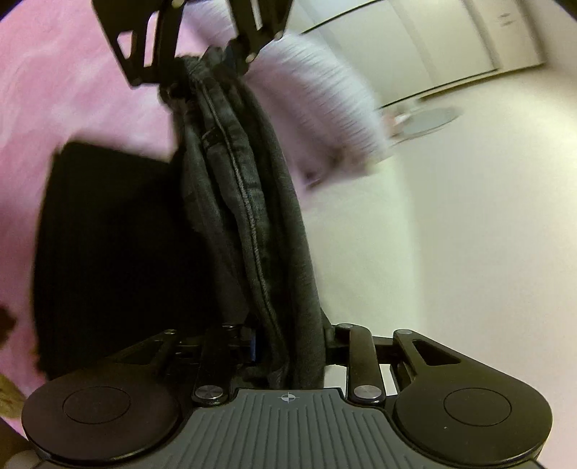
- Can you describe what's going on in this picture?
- A gripper with black fingers is holding up a piece of dark fabric that hangs across the middle of the view. Behind it are another dark item on a pinkish surface, a blurry pale bundle that looks soft, and a plain light-coloured area to the right.
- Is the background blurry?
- Yes, the things in the background are out of focus.
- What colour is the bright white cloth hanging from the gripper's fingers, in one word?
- Black
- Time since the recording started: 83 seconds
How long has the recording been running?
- 83 seconds
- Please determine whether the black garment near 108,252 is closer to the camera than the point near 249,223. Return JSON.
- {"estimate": false}
